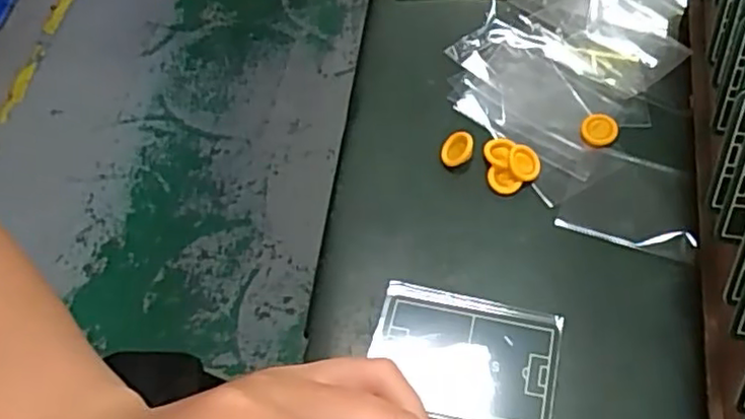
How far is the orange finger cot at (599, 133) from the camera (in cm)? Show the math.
Endpoints: (579, 130), (619, 130)
Physical size ≈ 2.3 cm
Apparent size = 619 - 579 = 40 px
Focal length ≈ 660 px
Depth = focal length * physical size / apparent size = 660 * 2.3 / 40 = 37.9 cm
